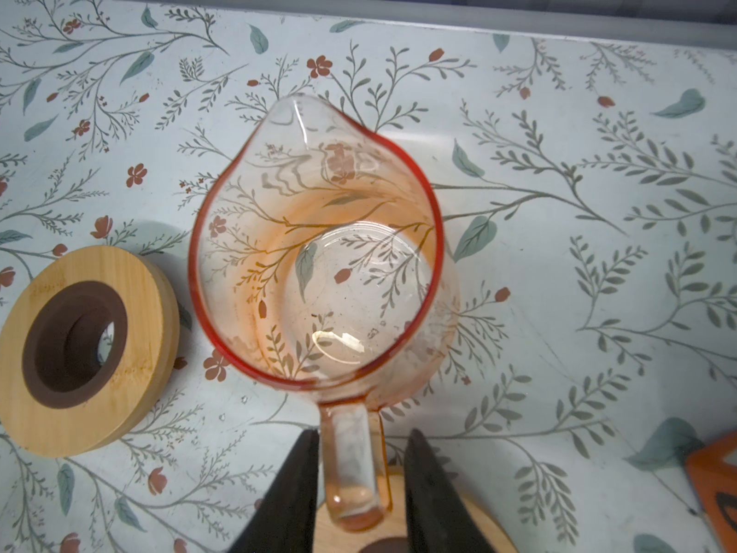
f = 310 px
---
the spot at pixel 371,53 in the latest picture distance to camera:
21 cm.
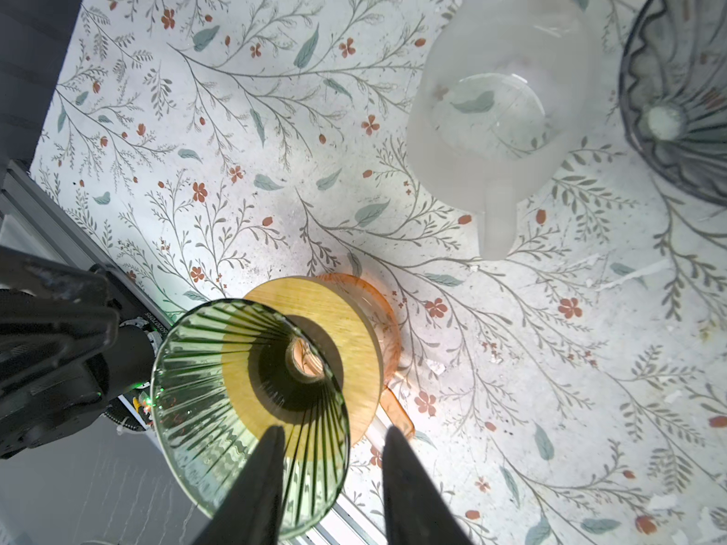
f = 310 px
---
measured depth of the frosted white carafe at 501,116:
23 cm.
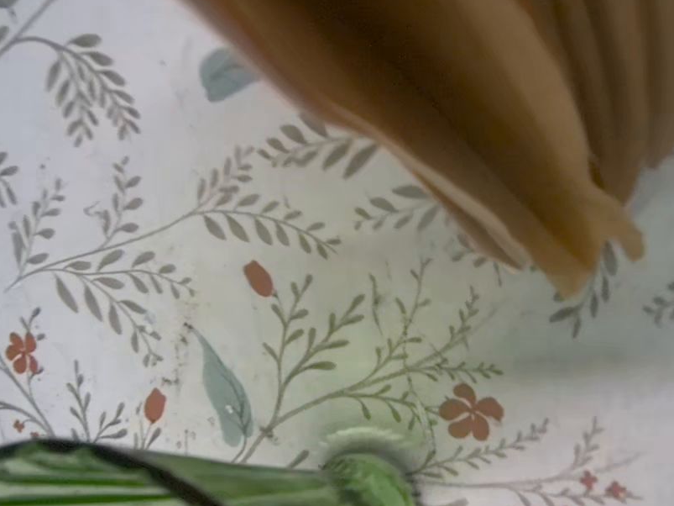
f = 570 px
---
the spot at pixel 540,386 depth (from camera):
13 cm.
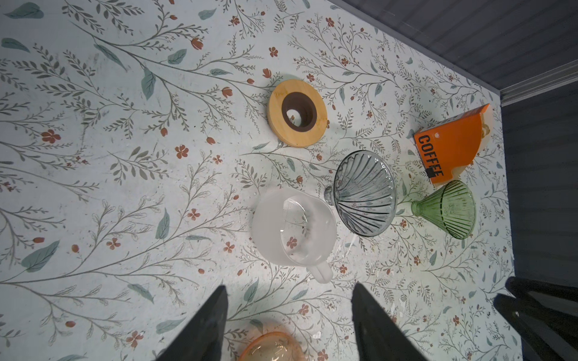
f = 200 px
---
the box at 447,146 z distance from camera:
40 cm.
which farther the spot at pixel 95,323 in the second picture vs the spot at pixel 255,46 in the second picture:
The spot at pixel 255,46 in the second picture.
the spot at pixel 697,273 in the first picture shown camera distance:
15 cm.
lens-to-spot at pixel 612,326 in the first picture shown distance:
15 cm.
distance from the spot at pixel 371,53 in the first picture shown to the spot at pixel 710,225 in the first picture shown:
21 cm.
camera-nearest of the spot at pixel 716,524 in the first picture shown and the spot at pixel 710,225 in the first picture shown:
The spot at pixel 716,524 in the first picture shown.
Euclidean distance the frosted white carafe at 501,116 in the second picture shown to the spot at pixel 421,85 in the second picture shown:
6 cm.
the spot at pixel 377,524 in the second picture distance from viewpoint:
28 cm.
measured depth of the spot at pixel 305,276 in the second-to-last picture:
15 cm.
